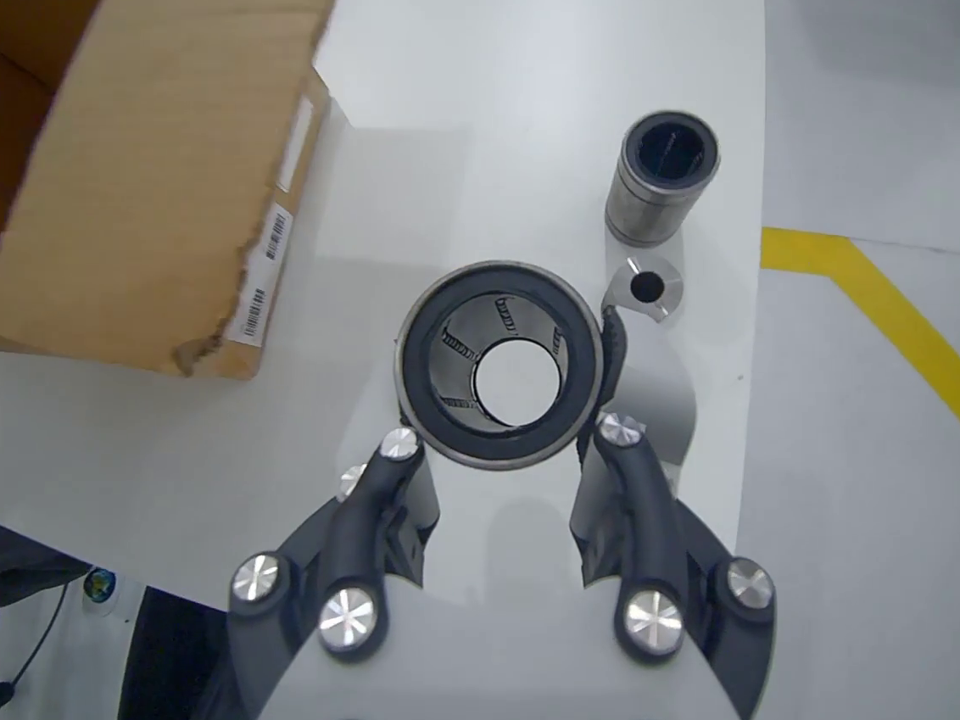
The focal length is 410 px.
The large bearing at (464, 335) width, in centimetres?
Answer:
Around 5 centimetres across.
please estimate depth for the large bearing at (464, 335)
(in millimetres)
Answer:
115 millimetres or so.
